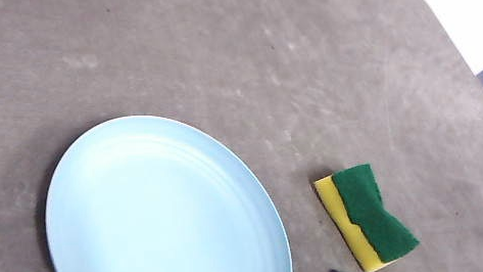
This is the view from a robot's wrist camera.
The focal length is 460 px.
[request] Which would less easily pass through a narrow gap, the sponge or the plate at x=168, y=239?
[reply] the plate
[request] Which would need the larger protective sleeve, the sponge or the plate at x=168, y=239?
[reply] the plate
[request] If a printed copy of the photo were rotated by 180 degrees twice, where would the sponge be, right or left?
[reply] right
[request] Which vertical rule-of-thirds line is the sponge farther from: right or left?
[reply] left
